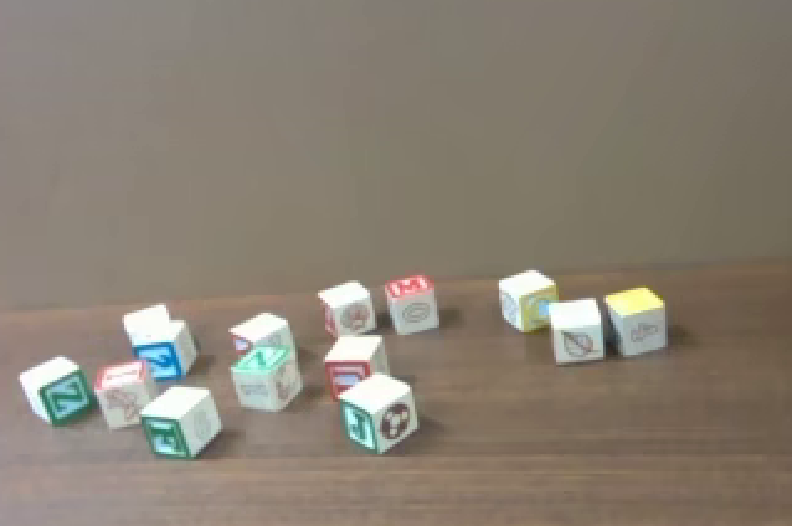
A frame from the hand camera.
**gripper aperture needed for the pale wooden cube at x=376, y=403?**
about 4 cm

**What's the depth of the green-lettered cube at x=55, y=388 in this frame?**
about 52 cm

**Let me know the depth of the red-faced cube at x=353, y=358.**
about 49 cm

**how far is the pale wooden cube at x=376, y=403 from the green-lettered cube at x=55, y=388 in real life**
about 23 cm

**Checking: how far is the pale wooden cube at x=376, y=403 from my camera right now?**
about 44 cm

